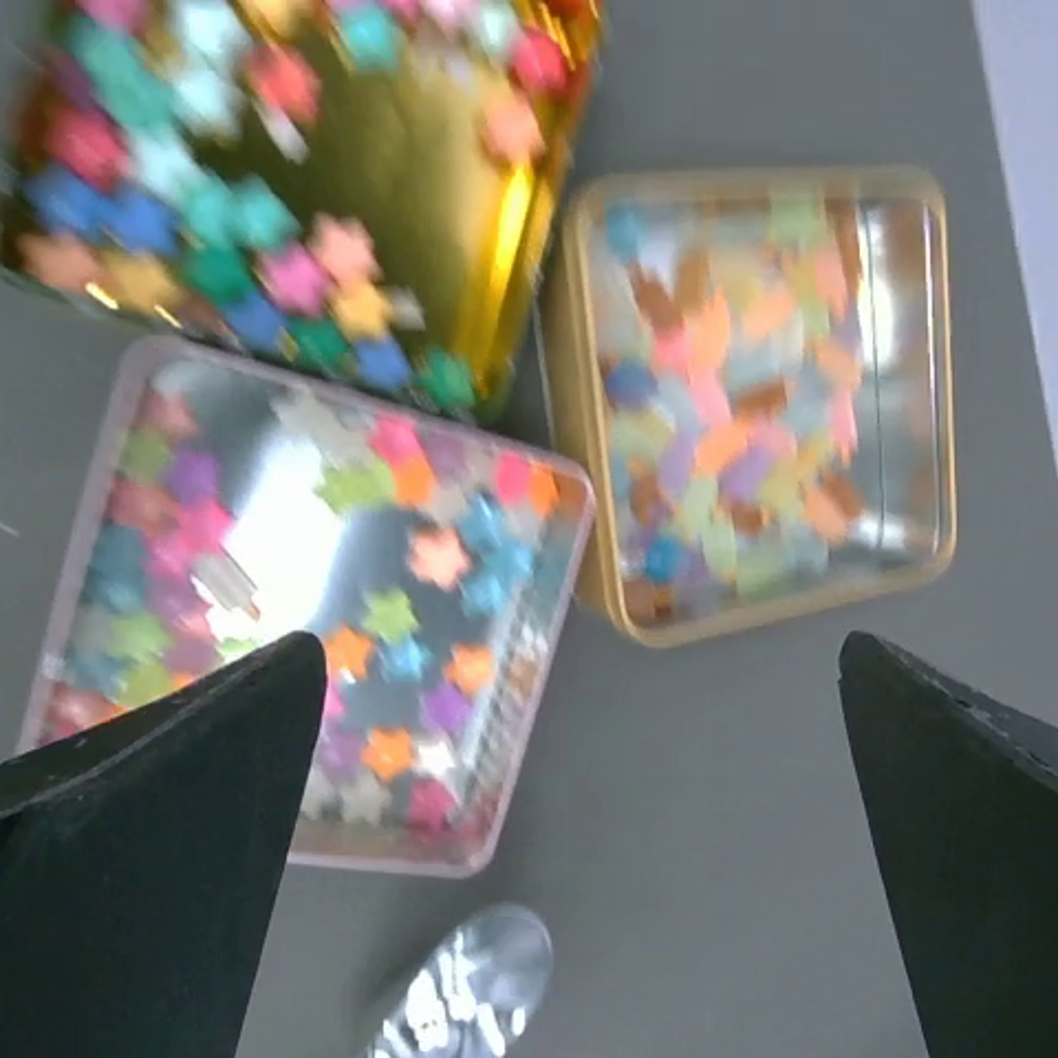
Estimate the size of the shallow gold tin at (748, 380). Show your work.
True span ≈ 21.6 cm
Endpoints: (741, 169), (757, 628)
Apparent span = √((757 - 741)² + (628 - 169)²) = 459 px
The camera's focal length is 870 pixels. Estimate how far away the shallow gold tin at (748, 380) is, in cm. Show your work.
Depth = focal length × true span / apparent span = 870 × 21.6 / 459 = 40.9 cm
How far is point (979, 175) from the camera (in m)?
0.467
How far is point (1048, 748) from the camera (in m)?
0.095
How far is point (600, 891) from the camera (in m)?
0.431
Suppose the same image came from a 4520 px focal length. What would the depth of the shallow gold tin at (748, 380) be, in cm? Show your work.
Depth = focal length × true span / apparent span = 4520 × 21.6 / 459 = 212.7 cm
